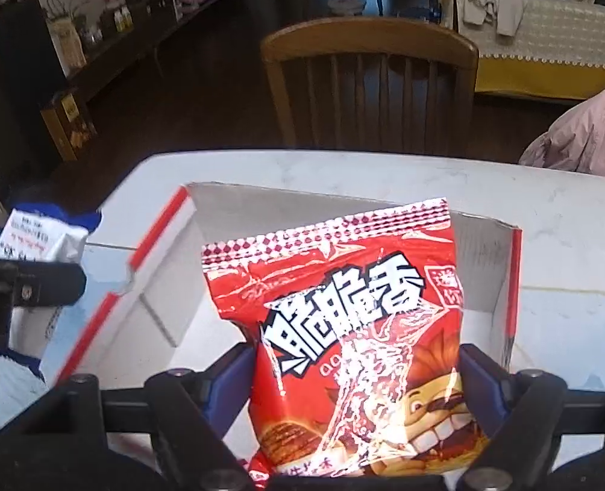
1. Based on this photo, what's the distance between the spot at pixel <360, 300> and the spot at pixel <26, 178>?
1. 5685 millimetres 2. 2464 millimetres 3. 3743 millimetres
2
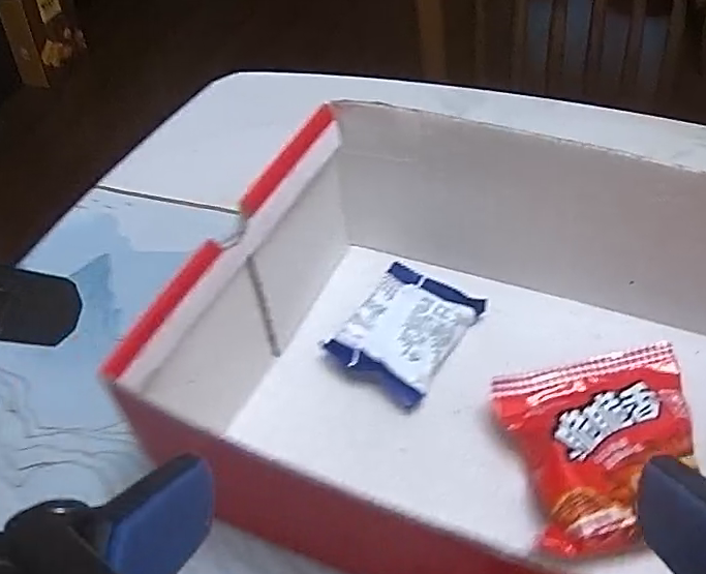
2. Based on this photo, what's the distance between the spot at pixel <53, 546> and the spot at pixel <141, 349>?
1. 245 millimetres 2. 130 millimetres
1
